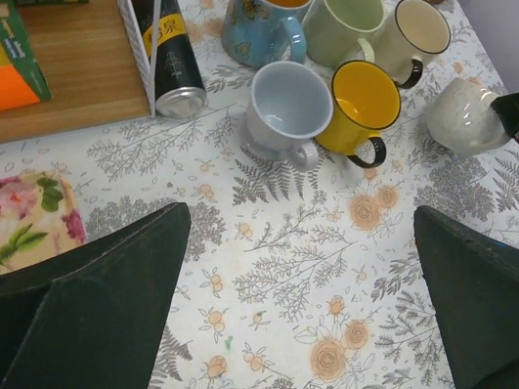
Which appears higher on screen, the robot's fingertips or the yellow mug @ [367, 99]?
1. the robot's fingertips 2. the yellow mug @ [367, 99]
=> 2.
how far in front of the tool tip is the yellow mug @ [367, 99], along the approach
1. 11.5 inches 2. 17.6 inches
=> 1.
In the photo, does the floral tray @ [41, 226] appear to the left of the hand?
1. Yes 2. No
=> 1.
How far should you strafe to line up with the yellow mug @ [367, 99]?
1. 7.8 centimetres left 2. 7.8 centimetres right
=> 2.
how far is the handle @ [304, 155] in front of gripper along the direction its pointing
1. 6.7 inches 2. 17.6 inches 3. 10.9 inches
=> 1.
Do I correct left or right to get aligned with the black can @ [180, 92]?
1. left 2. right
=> 1.
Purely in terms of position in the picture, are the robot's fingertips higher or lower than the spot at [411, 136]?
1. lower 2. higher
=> 1.
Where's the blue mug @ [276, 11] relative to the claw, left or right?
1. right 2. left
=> 2.
